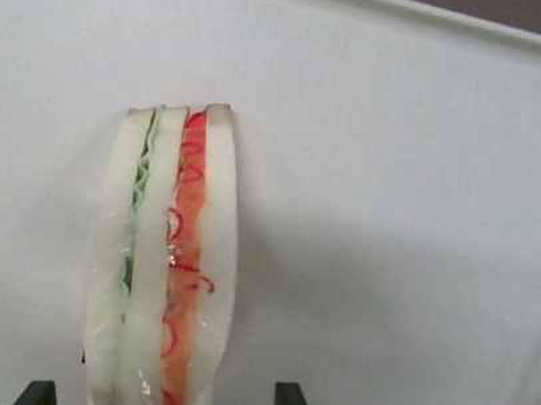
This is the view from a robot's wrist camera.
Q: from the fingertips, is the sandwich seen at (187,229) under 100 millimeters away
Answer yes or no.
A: yes
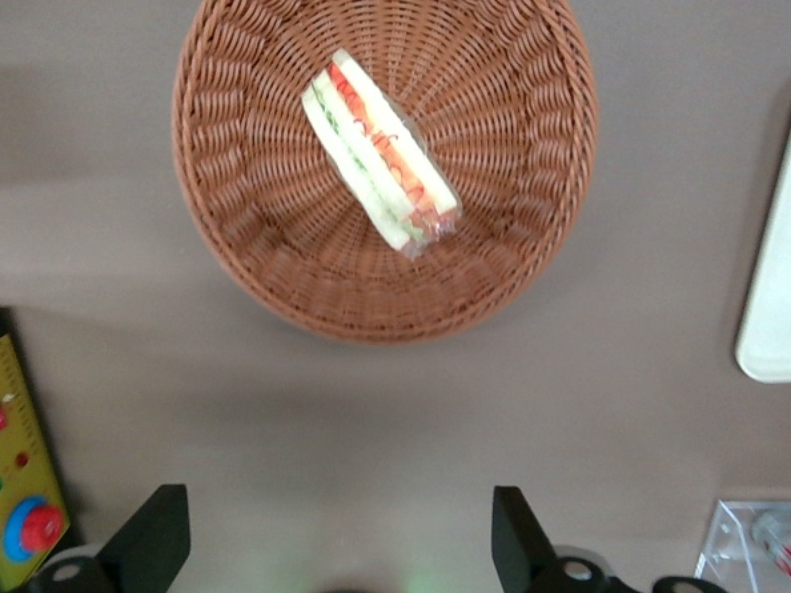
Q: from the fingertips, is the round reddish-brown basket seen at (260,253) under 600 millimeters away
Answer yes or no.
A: yes
